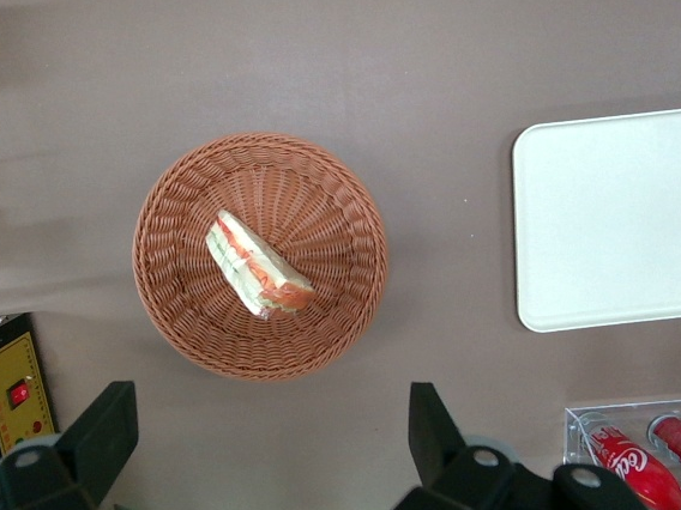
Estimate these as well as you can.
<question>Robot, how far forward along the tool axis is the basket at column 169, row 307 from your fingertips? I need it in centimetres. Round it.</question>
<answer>About 39 cm, forward only.</answer>
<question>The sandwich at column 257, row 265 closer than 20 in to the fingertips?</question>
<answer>yes</answer>
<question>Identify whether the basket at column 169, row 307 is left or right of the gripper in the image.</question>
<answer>For the basket at column 169, row 307, it's left.</answer>
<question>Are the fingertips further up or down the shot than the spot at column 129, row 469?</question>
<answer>The fingertips are further up in the shot.</answer>
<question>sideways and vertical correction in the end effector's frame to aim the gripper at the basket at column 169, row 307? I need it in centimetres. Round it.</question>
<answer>It's 16 cm left and 9 cm down.</answer>
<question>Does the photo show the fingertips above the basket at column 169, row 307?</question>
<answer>No.</answer>
